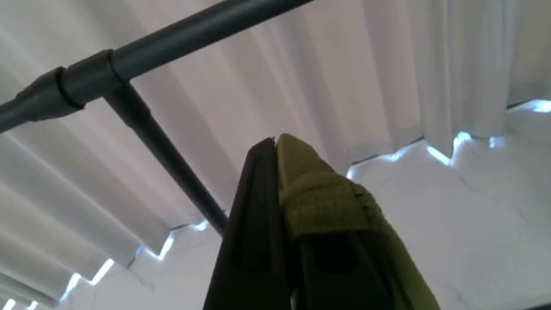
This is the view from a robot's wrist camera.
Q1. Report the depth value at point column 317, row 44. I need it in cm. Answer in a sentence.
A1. The z-distance from the camera to point column 317, row 44 is 112.8 cm.

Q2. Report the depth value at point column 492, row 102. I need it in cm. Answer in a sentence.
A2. The z-distance from the camera to point column 492, row 102 is 131.4 cm.

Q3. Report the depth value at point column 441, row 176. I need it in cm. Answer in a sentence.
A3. The z-distance from the camera to point column 441, row 176 is 140.8 cm.

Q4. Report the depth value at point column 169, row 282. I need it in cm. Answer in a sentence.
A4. The z-distance from the camera to point column 169, row 282 is 147.3 cm.

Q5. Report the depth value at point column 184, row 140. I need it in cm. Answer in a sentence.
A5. The z-distance from the camera to point column 184, row 140 is 122.2 cm.

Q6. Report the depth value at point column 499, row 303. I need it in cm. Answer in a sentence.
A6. The z-distance from the camera to point column 499, row 303 is 109.8 cm.

